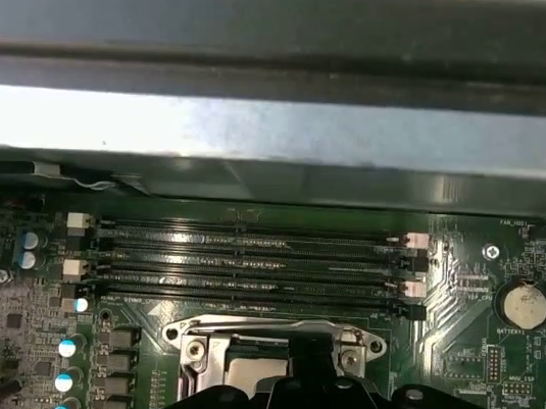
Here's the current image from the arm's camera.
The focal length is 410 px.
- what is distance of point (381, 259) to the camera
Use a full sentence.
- The estimated depth of point (381, 259) from the camera is 18 centimetres.
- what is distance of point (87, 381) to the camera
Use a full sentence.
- The estimated depth of point (87, 381) from the camera is 19 centimetres.
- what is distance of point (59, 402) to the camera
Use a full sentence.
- The estimated depth of point (59, 402) from the camera is 19 centimetres.
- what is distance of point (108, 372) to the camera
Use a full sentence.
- The estimated depth of point (108, 372) from the camera is 19 centimetres.
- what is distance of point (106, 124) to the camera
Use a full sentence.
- The estimated depth of point (106, 124) from the camera is 4 centimetres.
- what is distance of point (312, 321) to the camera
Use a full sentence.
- The estimated depth of point (312, 321) from the camera is 18 centimetres.
